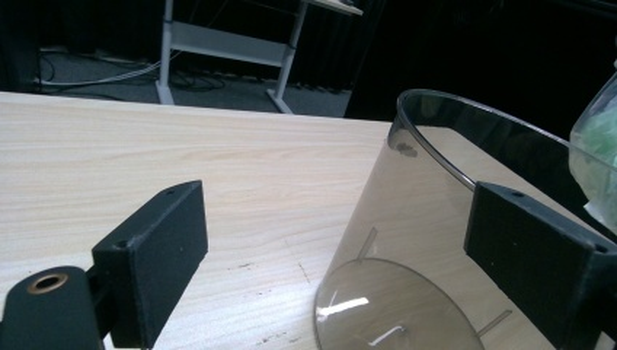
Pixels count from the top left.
The photo places the surface at [230, 263] at a depth of 240 mm.
The distance from the camera to the surface at [60, 53] comes out to 1854 mm.
Seen from the camera, the surface at [35, 31] lies at a depth of 1394 mm.
The segment joining the surface at [146, 88] and the surface at [230, 263] has a length of 1925 mm.
Of the surface at [66, 143] and the surface at [146, 88], the lower depth value goes to the surface at [66, 143].
Along the camera's viewing axis, the surface at [163, 276] is 70 mm out.
Looking through the camera, the surface at [342, 320] is about 180 mm away.
